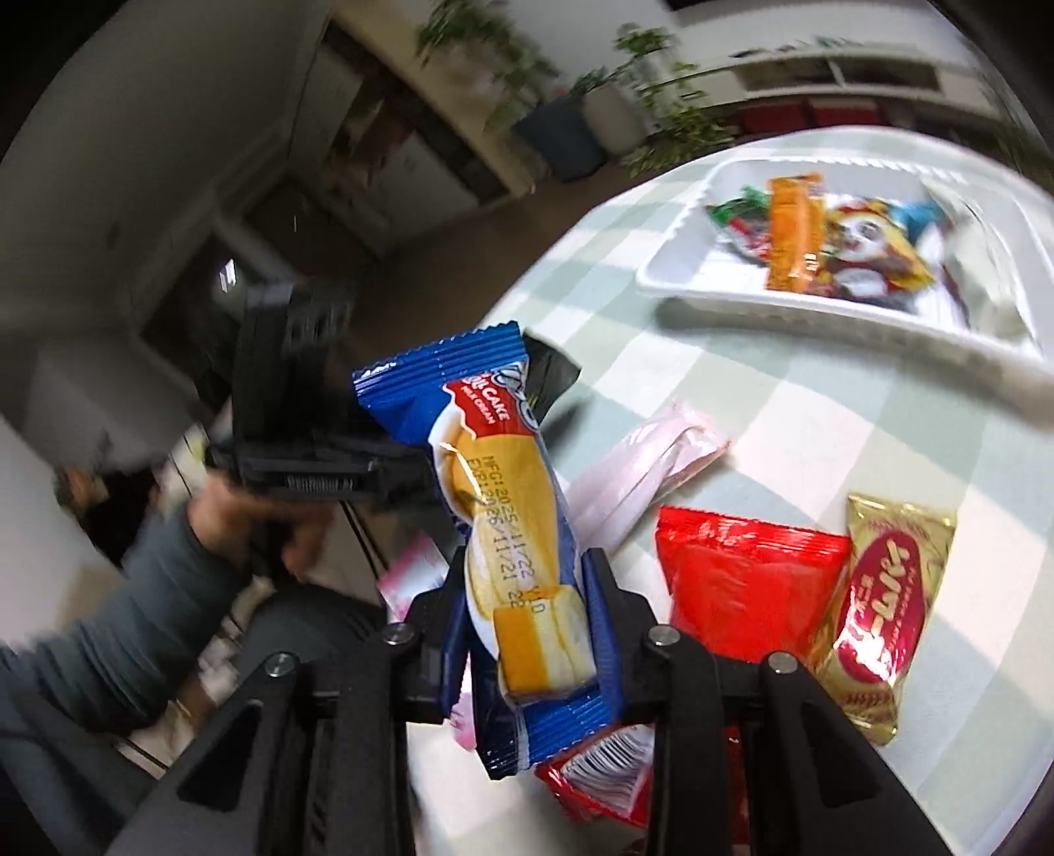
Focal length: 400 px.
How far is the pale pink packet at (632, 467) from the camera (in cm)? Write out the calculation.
Actual size ≈ 2.8 cm
Edges: (613, 446), (658, 497)
Apparent size = sqrt((658 - 613)^2 + (497 - 446)^2) = 68 px
Depth = focal length * actual size / apparent size = 400 * 2.8 / 68 = 16.5 cm
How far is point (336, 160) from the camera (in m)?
3.16
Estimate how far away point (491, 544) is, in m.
0.09
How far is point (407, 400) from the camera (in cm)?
11.5
